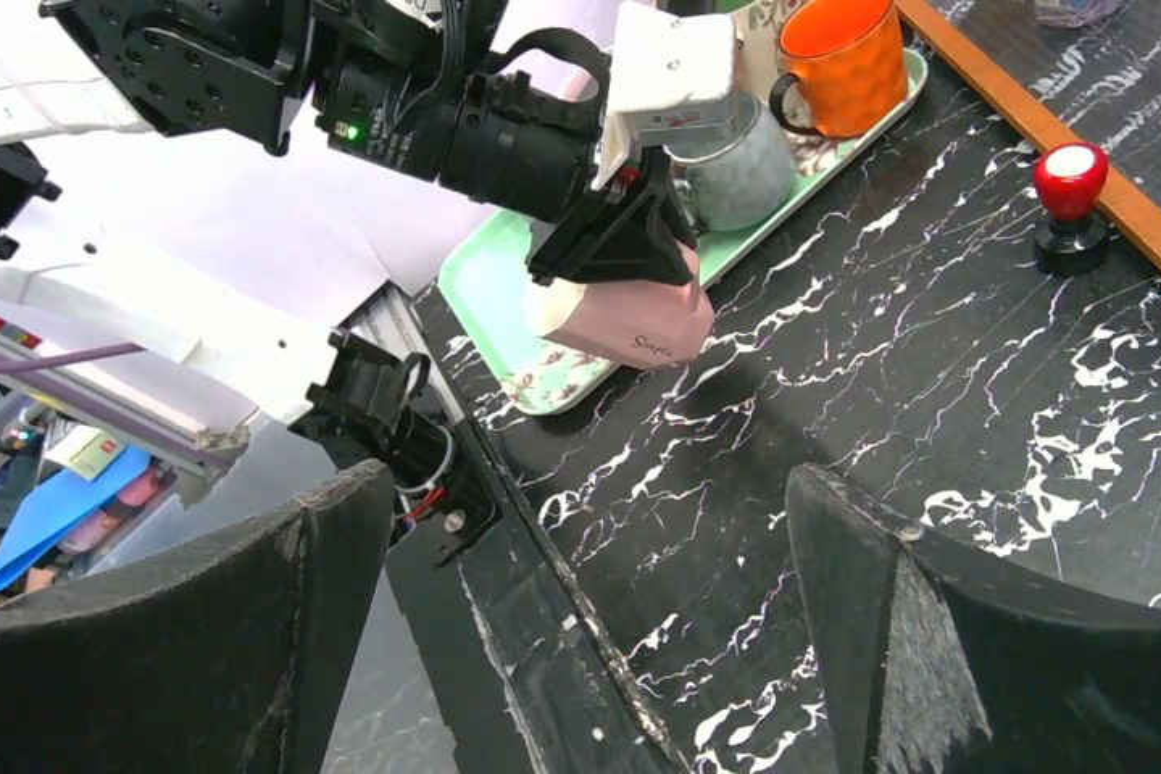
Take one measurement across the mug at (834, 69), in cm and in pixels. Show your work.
Physical span ≈ 9.4 cm
Endpoints: (784, 69), (905, 69)
Span in the image = 905 - 784 = 121 px
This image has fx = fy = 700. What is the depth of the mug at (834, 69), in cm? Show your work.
Distance from the camera = focal length × physical span / span in the image = 700 × 9.4 / 121 = 54.4 cm
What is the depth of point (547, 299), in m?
0.420
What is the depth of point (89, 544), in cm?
84.9
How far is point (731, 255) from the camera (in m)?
0.558
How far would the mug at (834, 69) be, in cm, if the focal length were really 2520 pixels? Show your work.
Distance from the camera = focal length × physical span / span in the image = 2520 × 9.4 / 121 = 195.8 cm
